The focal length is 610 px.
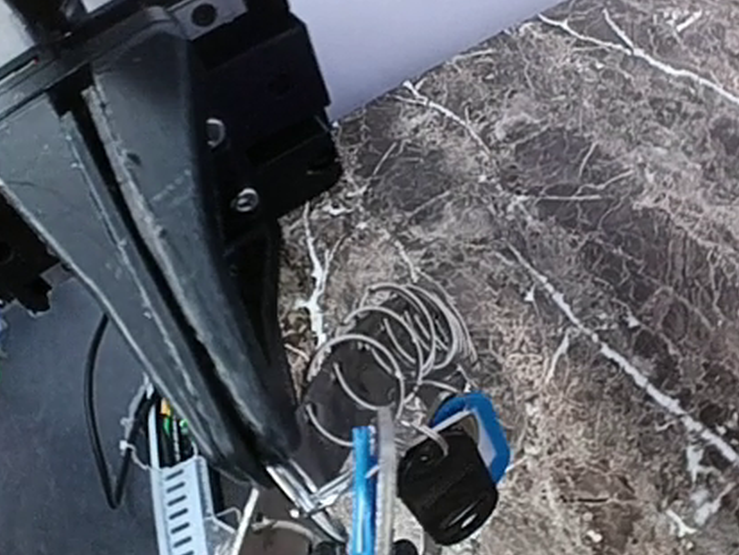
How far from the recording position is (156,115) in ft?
0.329

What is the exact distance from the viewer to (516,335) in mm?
379

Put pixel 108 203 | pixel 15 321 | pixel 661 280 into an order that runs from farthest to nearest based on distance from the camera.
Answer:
pixel 15 321, pixel 661 280, pixel 108 203

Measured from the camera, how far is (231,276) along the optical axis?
0.098 metres

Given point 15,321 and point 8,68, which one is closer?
point 8,68

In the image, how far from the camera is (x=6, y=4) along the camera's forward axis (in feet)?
0.319

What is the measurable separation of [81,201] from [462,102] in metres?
0.494

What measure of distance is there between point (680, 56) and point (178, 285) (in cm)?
51.8

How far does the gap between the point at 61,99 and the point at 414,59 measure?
573 millimetres

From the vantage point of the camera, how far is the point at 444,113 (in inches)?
21.50

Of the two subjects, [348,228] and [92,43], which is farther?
[348,228]

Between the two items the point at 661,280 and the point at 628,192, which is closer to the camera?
the point at 661,280

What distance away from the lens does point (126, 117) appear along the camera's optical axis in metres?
0.100

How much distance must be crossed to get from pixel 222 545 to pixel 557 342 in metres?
0.249

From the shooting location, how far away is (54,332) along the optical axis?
1.966ft

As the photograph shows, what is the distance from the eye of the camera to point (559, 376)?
351mm

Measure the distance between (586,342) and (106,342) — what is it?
42.7cm

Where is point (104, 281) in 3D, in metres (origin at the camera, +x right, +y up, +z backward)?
(-0.042, -0.001, -0.092)

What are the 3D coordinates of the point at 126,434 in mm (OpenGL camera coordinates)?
(-197, -128, -462)

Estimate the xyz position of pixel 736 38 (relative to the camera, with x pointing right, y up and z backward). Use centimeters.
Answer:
(32.8, 20.9, -45.1)

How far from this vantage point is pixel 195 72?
10.8 centimetres

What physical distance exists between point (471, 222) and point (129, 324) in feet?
1.253

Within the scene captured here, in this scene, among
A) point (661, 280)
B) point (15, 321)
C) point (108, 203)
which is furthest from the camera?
point (15, 321)
